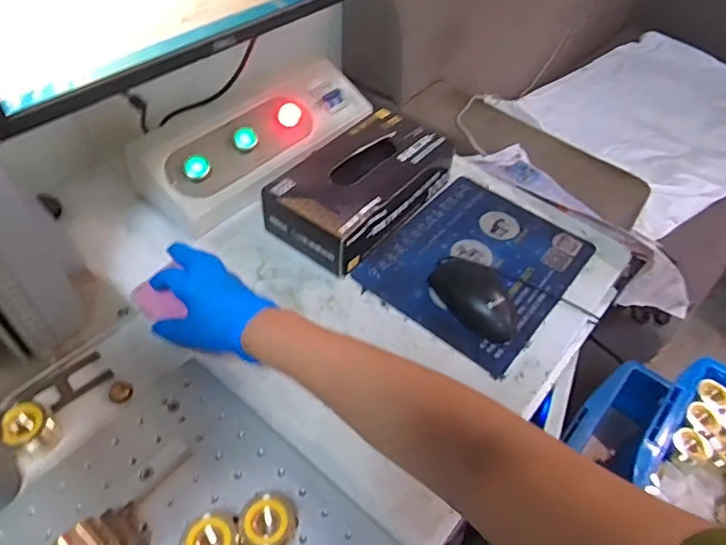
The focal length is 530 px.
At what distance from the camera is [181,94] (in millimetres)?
912

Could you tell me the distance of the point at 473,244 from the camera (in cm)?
63.8

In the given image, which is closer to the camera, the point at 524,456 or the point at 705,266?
the point at 524,456

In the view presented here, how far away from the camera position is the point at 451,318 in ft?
1.864

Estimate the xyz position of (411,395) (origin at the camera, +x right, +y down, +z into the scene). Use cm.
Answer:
(3.4, 8.8, 38.1)

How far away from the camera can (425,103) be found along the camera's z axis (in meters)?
1.058

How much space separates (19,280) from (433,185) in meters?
0.452

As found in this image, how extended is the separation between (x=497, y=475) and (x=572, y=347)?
0.282 metres

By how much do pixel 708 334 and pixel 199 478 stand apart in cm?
149.6

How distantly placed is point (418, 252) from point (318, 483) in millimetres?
288

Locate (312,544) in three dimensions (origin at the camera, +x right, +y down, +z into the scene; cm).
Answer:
(-4.0, 21.2, 41.4)

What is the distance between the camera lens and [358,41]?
1.051 metres

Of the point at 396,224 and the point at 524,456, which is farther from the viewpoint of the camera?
the point at 396,224

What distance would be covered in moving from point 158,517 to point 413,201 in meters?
0.416

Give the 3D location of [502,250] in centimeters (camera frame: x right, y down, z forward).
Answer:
(16.7, -2.7, 63.8)

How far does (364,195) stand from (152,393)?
29.1 centimetres

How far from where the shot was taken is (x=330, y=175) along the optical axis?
1.992 feet

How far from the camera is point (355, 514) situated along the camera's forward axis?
434 mm

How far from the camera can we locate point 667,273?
2.334 ft

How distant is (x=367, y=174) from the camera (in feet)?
2.002

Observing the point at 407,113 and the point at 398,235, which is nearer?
the point at 398,235

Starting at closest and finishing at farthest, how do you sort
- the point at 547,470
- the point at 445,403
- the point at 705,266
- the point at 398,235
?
1. the point at 547,470
2. the point at 445,403
3. the point at 398,235
4. the point at 705,266

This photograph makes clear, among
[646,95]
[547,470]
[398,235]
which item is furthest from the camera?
[646,95]
